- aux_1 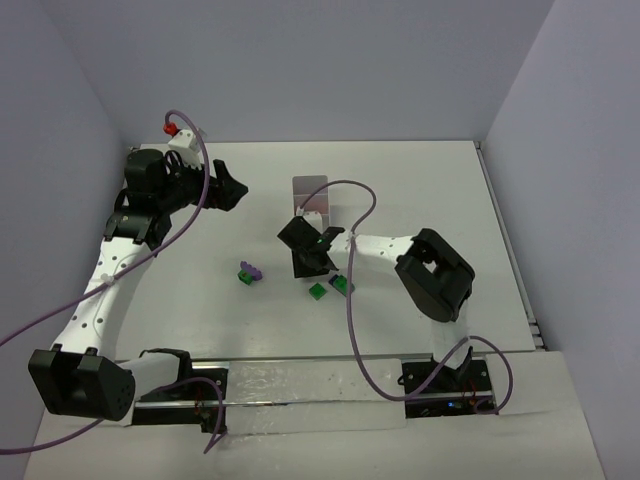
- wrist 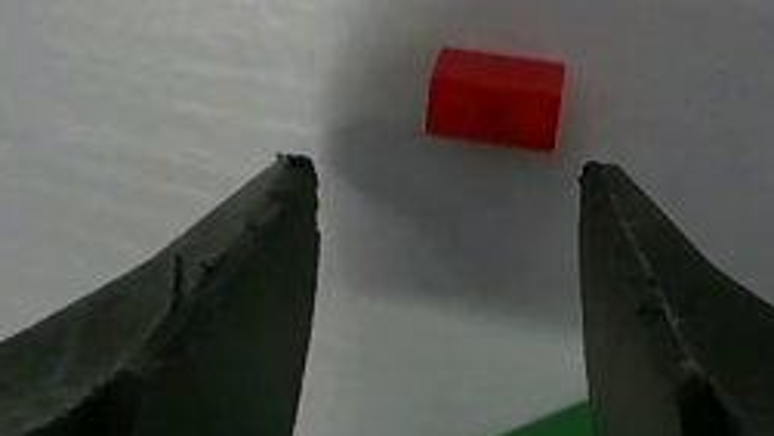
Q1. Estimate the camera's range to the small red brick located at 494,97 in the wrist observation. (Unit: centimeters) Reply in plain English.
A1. Looks like 14.7cm.

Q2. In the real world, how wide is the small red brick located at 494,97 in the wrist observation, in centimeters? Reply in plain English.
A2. About 1.1cm.

